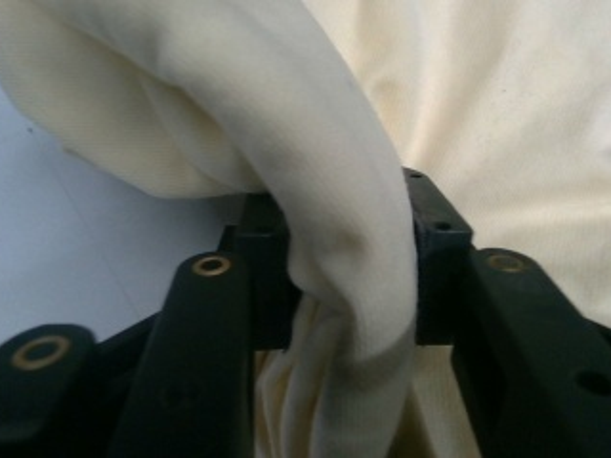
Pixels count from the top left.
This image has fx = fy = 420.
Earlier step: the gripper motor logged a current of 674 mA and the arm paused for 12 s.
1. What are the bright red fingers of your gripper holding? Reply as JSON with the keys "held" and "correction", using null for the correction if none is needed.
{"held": "fabric", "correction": "the gripper's fingers are black, not bright red"}
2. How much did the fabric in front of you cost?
I can't tell its price from the photo.
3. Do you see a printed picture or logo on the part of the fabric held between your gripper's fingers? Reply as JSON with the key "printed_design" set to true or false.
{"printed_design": false}
4. What's the distance from my viewpoint to the spot at x=472, y=174 in mm? Leave out the unit.
113
5. Which is the more distant of the cloth @ x=359, y=237 and the spot at x=409, y=159?
spot at x=409, y=159
6. Please estimate how far the spot at x=409, y=159 lies from the cloth @ x=359, y=237. Report lengths in mm. Leave out the unit.
49
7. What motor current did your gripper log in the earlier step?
674 mA
